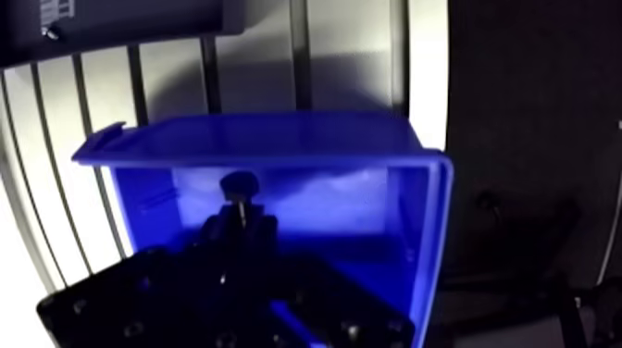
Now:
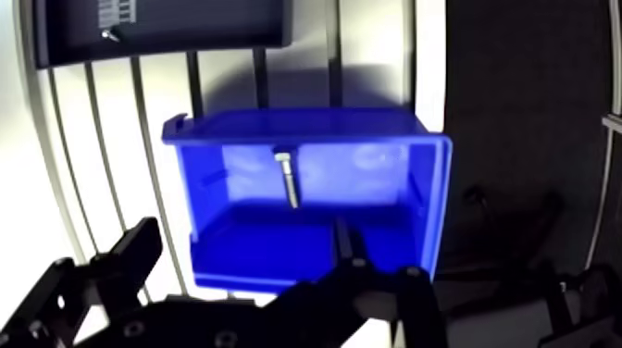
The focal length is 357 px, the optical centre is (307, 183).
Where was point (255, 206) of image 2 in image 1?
hidden
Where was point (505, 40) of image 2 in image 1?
[520, 39]
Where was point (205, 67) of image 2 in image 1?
[148, 62]
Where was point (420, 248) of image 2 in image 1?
[407, 302]
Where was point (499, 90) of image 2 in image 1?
[513, 92]
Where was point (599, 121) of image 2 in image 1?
[616, 126]
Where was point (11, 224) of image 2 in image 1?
out of view
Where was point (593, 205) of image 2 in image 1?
[609, 214]
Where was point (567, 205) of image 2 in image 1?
[583, 214]
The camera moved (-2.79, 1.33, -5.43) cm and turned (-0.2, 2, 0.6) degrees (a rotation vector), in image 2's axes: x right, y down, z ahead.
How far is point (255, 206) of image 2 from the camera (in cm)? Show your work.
In image 1: hidden, so can't triangulate
Depth ~ 27.3 cm
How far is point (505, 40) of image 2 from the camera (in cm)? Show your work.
In image 1: (520, 39)
Lens distortion: too large to triangulate
Depth ~ 96.5 cm
